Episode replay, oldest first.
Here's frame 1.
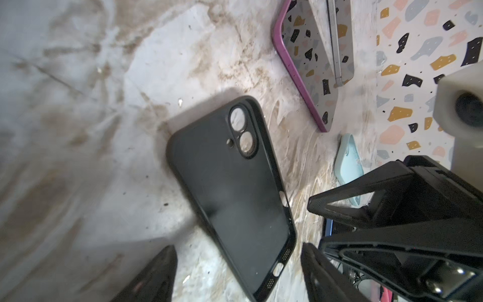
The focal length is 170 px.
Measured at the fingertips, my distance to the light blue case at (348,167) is 299 millimeters.
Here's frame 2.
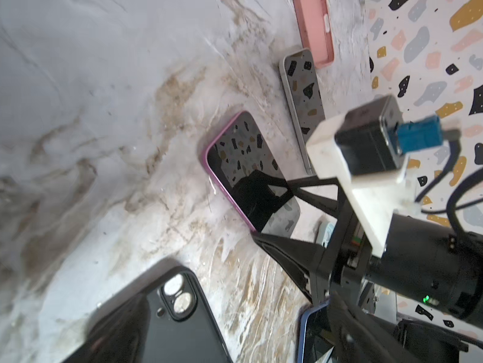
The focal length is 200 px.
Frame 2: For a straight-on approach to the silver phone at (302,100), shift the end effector 84 millimeters right and 67 millimeters up.
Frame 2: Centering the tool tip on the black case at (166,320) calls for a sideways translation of 54 millimeters left.
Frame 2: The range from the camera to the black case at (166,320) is 156 millimeters.
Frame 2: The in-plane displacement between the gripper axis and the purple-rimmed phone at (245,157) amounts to 8 millimeters right and 25 millimeters up.
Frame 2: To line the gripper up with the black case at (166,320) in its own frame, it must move 65 millimeters down.
